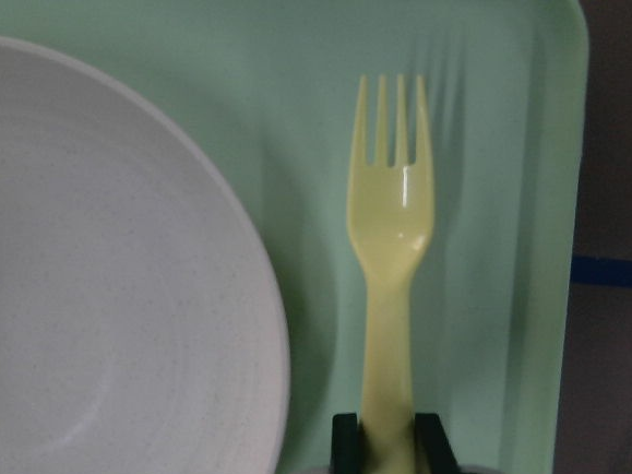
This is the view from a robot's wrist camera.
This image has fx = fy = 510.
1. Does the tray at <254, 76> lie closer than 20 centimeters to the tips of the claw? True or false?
True.
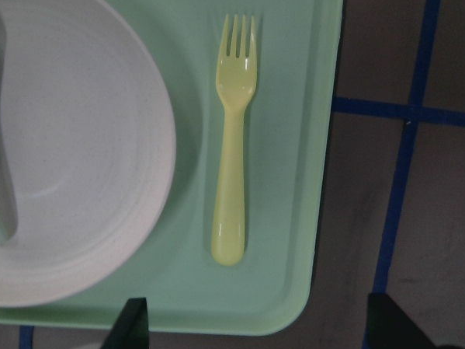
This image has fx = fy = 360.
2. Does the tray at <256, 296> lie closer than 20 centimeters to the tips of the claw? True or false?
True.
